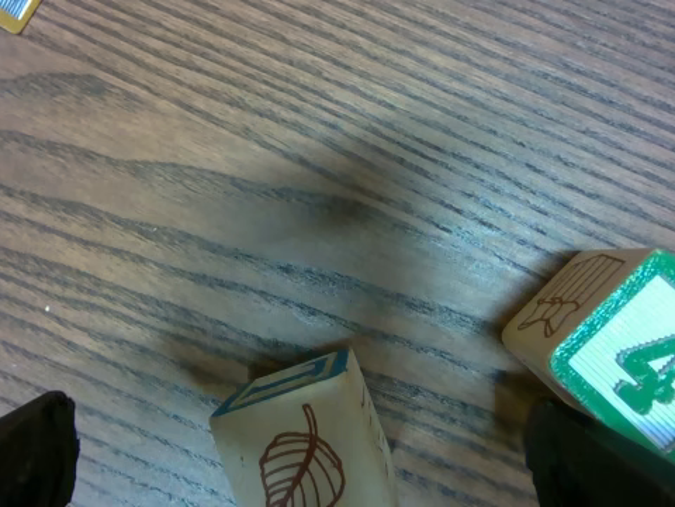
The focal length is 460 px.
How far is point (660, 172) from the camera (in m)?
0.108
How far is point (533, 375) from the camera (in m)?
0.111
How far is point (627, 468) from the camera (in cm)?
6.7
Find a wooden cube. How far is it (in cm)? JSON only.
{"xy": [629, 335], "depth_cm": 8.0}
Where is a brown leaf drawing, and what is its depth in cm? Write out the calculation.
Location: (304, 480)
Edges: (260, 465), (334, 452)
Span in pixels = sqrt((334 - 260)^2 + (465 - 452)^2) = 75 px
True span: about 1.5 cm
Distance = focal length * true span / span in pixels = 460 * 1.5 / 75 = 9.2 cm
